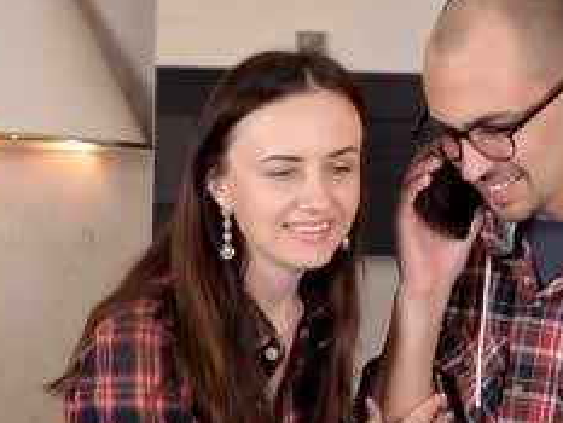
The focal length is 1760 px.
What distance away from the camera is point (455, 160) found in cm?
176

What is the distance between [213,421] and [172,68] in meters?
1.88

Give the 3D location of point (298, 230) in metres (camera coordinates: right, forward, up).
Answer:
(0.02, 1.77, -0.02)

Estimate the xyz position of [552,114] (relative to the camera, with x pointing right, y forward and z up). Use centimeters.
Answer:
(26, 172, 9)

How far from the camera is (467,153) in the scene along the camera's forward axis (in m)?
1.74

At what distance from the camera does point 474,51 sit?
172 centimetres

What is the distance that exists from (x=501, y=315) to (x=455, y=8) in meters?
0.32

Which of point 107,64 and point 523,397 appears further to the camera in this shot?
point 107,64

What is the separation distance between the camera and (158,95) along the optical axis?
3.57 meters

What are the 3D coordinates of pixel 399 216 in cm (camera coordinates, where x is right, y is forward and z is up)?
(13, 188, -1)

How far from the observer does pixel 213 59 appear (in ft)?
11.7

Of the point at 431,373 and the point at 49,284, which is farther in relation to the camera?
the point at 49,284

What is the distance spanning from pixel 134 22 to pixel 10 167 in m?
0.43

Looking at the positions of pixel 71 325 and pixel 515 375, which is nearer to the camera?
pixel 515 375

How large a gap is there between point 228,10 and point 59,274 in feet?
2.64

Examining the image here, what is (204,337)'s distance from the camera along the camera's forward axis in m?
1.77

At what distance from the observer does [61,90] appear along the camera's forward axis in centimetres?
360

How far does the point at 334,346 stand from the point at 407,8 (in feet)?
5.84

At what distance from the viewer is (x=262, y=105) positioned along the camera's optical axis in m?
1.79

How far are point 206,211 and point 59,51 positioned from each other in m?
1.86

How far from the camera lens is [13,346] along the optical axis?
4.00 meters
